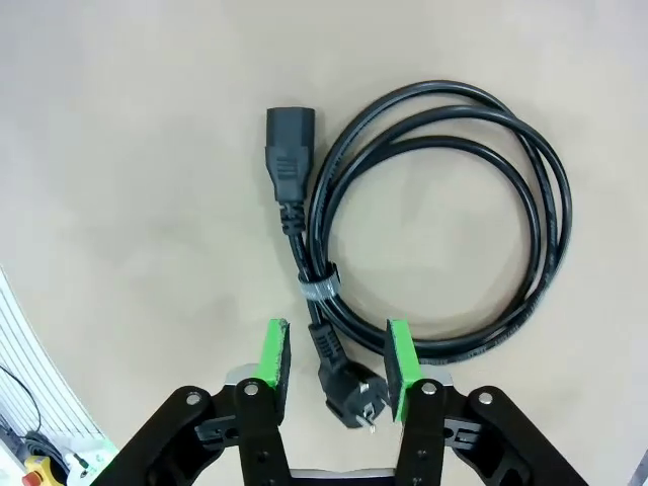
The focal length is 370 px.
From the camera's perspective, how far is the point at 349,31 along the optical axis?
154 millimetres

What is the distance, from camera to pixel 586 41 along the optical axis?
144 millimetres

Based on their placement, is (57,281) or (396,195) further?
(57,281)

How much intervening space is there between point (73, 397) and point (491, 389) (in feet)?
2.033

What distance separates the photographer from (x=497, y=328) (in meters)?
0.201

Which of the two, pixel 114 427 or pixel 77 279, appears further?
pixel 114 427

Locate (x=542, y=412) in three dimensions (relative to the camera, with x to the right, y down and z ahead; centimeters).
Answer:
(17.8, 13.2, 24.3)

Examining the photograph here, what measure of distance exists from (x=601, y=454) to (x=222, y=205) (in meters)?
0.446

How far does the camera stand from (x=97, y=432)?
48.9 centimetres

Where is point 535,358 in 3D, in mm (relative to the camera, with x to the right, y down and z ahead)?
(148, 76, 222)

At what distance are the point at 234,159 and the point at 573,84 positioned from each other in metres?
0.192

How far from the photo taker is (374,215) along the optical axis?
0.189m

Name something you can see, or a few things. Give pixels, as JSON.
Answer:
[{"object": "pale tie", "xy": [321, 287]}]

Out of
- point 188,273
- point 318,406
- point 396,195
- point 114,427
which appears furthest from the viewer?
point 114,427

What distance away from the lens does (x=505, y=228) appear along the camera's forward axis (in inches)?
7.42

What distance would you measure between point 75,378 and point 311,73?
296 millimetres

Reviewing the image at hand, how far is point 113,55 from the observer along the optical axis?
6.23 inches

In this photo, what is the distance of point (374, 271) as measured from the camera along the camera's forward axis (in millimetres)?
201
